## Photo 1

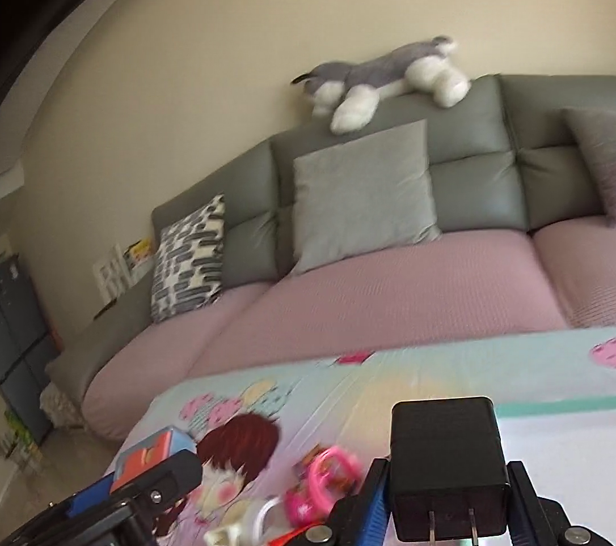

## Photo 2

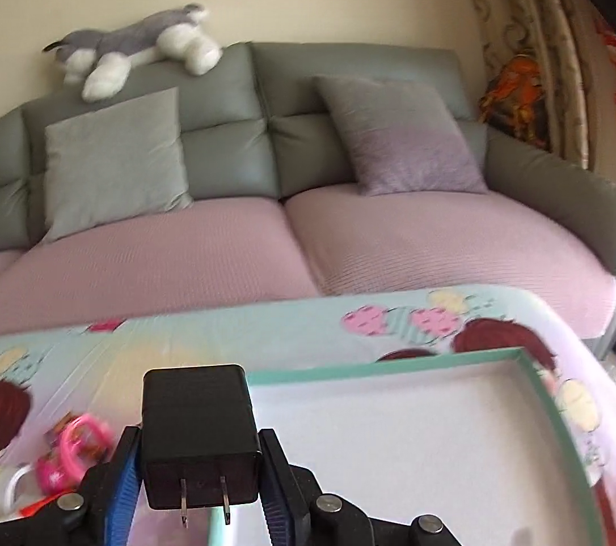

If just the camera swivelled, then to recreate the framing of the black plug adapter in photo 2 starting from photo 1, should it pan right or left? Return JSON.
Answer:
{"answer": "right"}
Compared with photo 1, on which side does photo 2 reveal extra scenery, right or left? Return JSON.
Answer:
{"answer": "right"}
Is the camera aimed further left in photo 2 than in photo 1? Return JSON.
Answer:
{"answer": "no"}
